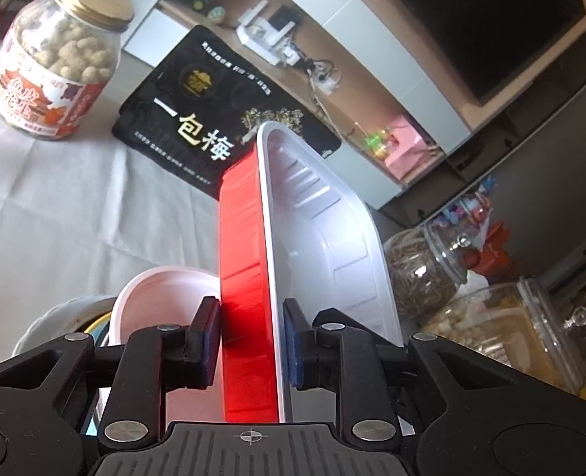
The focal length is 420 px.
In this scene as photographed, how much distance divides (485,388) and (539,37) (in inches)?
99.38

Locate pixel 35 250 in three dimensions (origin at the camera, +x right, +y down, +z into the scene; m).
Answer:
(-0.204, 0.013, 0.291)

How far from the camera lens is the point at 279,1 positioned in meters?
1.716

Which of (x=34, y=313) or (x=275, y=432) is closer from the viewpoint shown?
(x=275, y=432)

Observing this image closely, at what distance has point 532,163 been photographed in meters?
2.815

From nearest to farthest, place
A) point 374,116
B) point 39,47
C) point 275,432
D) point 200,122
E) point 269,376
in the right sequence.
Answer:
point 275,432
point 269,376
point 39,47
point 200,122
point 374,116

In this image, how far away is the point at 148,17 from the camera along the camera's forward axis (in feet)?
4.402

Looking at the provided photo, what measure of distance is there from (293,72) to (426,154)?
0.908 metres

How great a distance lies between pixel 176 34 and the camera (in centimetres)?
142.1

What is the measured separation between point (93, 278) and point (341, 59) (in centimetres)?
199.1

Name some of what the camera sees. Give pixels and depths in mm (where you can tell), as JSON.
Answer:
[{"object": "pink bowl", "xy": [164, 303]}, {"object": "peanut jar", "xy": [57, 59], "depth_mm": 306}, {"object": "white tablecloth", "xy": [22, 202], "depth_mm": 303}]

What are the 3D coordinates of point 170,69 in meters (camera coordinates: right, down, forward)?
(-0.132, -0.184, 0.420)

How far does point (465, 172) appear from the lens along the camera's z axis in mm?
2613

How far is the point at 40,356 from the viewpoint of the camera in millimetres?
77

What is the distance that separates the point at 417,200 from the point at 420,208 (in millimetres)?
100

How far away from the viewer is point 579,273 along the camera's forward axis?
426.7 cm

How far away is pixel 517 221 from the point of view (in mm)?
3388

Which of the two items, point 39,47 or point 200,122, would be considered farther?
point 200,122
